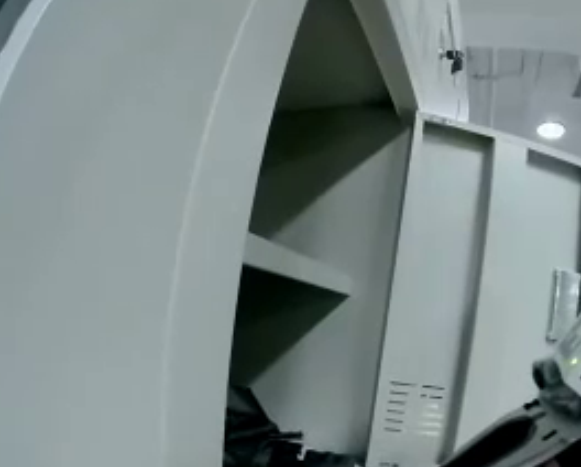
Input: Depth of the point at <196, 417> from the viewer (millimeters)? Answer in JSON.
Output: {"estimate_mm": 107}
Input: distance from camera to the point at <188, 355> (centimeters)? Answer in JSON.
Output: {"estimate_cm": 10.7}
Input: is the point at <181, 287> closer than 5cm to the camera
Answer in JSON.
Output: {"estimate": false}
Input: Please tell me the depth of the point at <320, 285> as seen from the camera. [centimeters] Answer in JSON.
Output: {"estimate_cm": 31.7}
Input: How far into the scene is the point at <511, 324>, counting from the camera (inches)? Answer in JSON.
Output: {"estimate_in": 12.2}
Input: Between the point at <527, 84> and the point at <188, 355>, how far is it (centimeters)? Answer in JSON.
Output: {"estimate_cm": 564.0}
